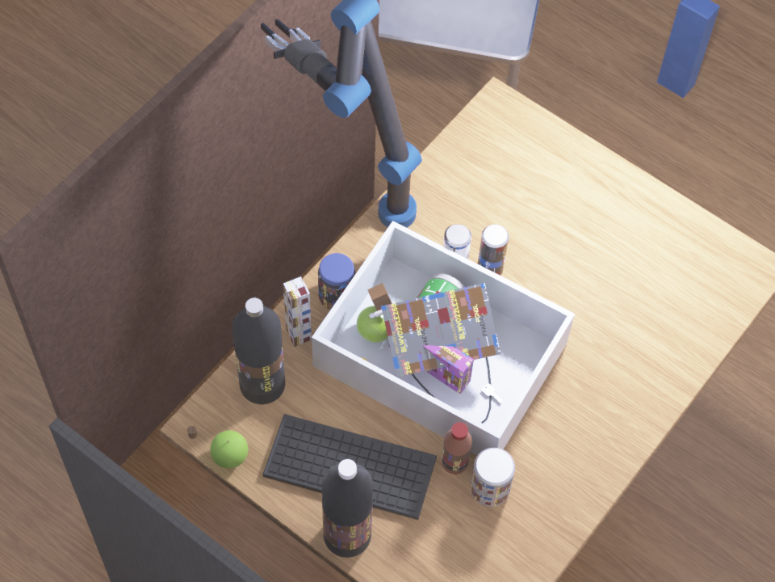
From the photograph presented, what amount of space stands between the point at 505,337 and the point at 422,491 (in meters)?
0.37

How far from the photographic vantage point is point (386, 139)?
2955 mm

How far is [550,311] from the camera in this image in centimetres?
297.2

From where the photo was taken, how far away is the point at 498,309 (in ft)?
10.09

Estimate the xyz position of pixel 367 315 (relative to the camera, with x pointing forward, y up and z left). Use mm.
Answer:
(2995, -47, 38)

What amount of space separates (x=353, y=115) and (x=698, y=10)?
1.01 meters

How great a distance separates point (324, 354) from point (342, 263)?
18.4 centimetres

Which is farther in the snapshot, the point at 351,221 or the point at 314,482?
the point at 351,221

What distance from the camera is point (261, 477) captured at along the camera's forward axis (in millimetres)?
2903

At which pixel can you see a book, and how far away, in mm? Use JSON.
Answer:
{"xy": [440, 326], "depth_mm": 2936}

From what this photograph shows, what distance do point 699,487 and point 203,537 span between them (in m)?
1.69

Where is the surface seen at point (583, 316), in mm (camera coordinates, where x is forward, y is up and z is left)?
(3088, -50, -388)

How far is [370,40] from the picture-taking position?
277.6 cm

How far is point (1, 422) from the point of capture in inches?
150.81

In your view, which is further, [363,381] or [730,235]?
[730,235]

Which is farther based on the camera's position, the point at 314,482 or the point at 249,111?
the point at 249,111

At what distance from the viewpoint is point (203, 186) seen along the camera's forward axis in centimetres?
327.6

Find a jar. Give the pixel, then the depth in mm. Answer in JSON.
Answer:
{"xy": [334, 278], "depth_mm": 2987}

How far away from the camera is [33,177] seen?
164.81 inches
